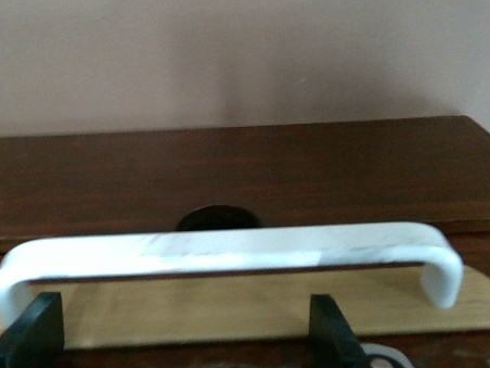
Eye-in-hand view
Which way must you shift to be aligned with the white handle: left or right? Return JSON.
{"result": "right"}
